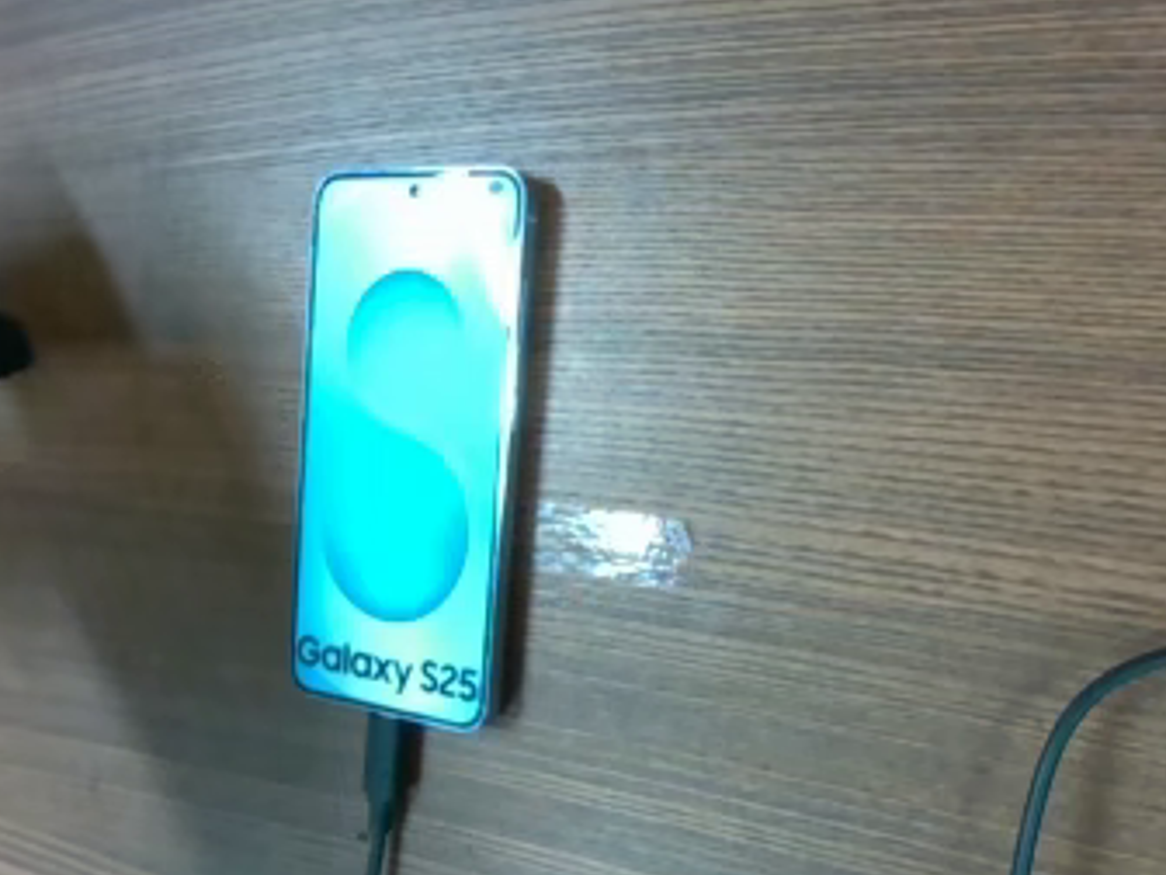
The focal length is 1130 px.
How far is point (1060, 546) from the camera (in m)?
0.246
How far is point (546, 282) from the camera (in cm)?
29.1
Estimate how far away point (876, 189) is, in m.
0.257
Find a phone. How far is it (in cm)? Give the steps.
Pixel: (418, 303)
Edges: (392, 713), (426, 173)
Size in the image = √((426 − 392)² + (713 − 173)²) = 541 px
Real size ≈ 14.4 cm
Distance = focal length × real size ÷ size in the image = 1130 × 14.4 ÷ 541 = 30.1 cm
